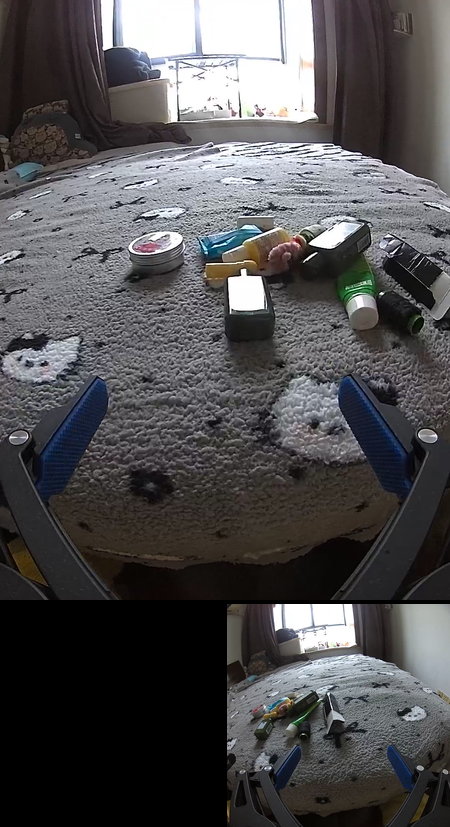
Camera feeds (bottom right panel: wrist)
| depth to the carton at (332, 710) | 8.6 inches. |
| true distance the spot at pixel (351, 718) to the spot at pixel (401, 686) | 11.3 inches. |
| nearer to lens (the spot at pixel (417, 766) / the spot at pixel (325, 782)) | The spot at pixel (417, 766). |
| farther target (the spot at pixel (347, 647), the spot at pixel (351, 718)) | The spot at pixel (347, 647). |
